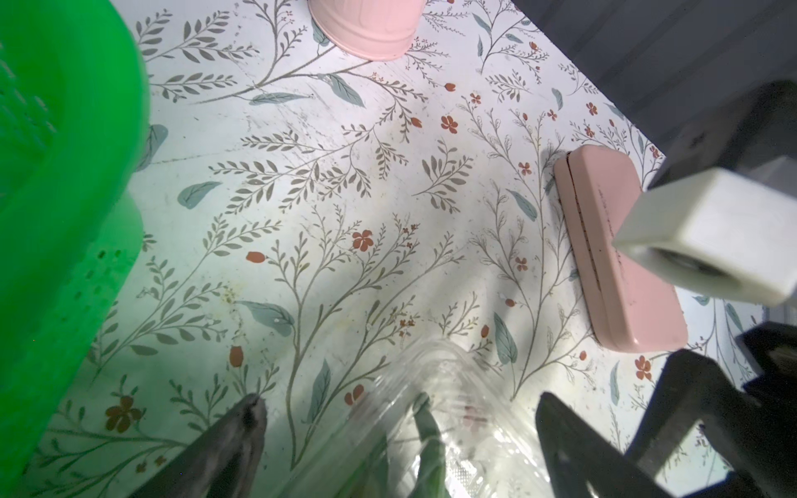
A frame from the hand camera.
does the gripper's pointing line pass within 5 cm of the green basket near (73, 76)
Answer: no
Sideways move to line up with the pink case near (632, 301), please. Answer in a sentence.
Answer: The left/right displacement of the pink case near (632, 301) relative to the tool tip is 17.3 cm to the right.
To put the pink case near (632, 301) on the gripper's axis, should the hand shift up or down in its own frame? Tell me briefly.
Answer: You'd move down.
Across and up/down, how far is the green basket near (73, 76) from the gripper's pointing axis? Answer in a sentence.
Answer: The gripper should go 8.2 cm to the left and 9.2 cm up.
